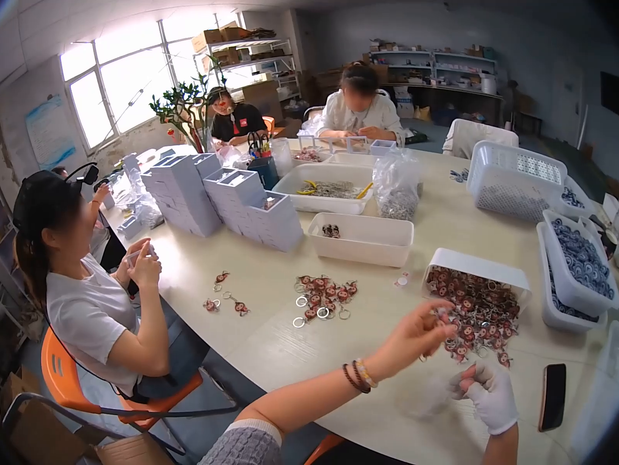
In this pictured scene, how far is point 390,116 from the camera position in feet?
3.77

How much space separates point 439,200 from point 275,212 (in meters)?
0.53

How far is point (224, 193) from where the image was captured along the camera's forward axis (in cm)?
63.3

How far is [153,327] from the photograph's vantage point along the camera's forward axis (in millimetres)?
423

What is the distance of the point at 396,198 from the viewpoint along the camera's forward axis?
661 mm

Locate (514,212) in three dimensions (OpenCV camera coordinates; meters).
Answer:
(0.680, -0.063, 0.570)

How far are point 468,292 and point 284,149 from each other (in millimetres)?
764

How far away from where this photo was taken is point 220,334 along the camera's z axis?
47.9 centimetres

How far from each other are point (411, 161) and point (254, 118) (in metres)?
1.48

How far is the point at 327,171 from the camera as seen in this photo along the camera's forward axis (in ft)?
2.89

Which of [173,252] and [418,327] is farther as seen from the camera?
[173,252]

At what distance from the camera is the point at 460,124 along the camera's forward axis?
1.09 metres

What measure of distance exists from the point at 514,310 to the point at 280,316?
52.5cm

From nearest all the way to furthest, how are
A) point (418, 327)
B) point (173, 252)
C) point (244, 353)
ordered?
1. point (418, 327)
2. point (244, 353)
3. point (173, 252)

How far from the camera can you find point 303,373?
391 mm

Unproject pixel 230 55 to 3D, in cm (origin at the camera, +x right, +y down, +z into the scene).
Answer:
(-108.4, -247.8, 253.5)

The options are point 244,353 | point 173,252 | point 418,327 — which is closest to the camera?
point 418,327

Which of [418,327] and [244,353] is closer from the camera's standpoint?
[418,327]

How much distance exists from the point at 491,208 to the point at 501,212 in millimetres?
55

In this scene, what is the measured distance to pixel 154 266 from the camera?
0.54 metres

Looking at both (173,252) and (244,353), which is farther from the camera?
(173,252)

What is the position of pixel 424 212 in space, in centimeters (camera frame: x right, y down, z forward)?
(35.0, -6.1, 66.6)

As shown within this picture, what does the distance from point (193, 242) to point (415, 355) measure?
0.77 meters
